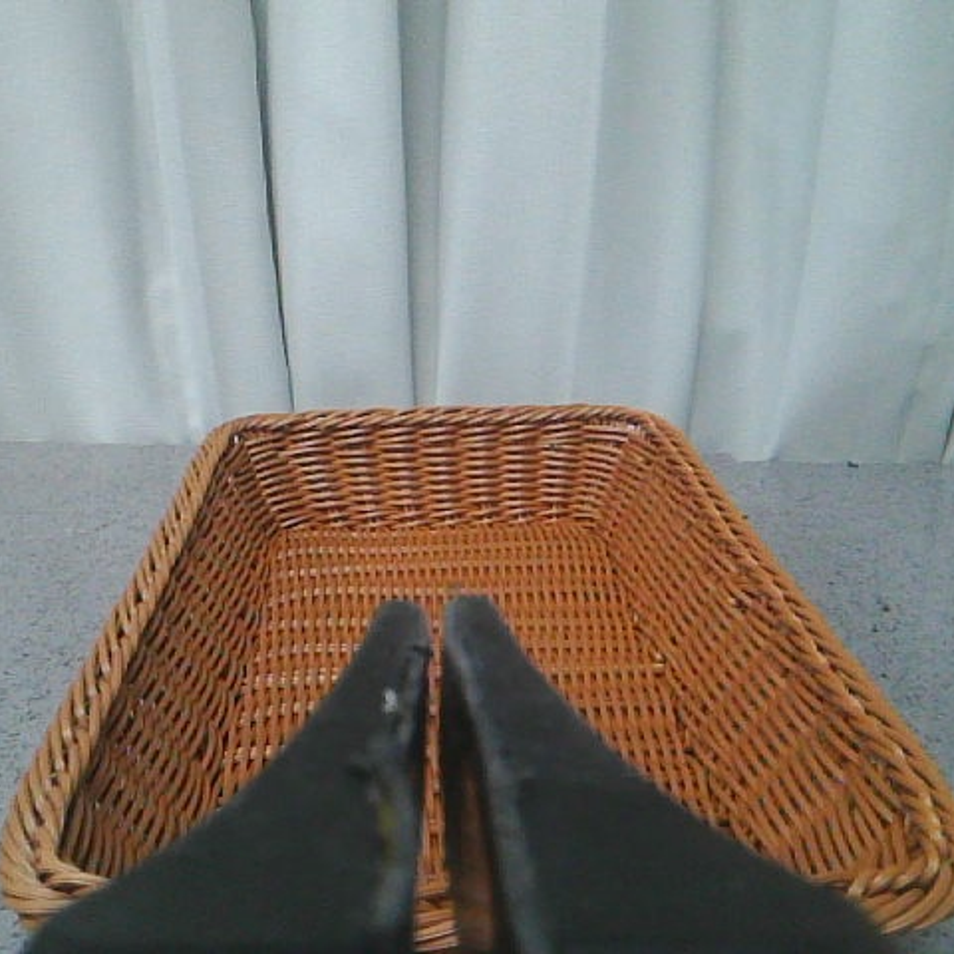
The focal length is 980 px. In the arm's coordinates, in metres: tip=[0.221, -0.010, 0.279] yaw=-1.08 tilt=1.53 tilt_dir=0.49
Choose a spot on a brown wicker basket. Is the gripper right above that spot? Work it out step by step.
Brown wicker basket: pixel (392, 487)
Spot straight below the gripper: below the picture
Offset right in the picture ≈ -0.009 m
Offset up in the picture ≈ 0.376 m
Picture right, in the arm's axes = (cos(yaw), sin(yaw)) = (cos(-1.08), sin(-1.08)) = (0.471, -0.882)
Picture up, in the arm's axes = (-sin(yaw), cos(yaw)) = (0.882, 0.471)
Move = offset right · picture right + offset up · picture up = -0.009 · (0.471, -0.882) + 0.376 · (0.882, 0.471) = (0.327, 0.185) m
New position = tip + move = (0.221, -0.010) + (0.327, 0.185) = (0.548, 0.175) m
Distance to move = √(0.327² + 0.185²) = 0.376 m
Lined up (within 0.02 m)? 0.376 ≥ 0.02, so no
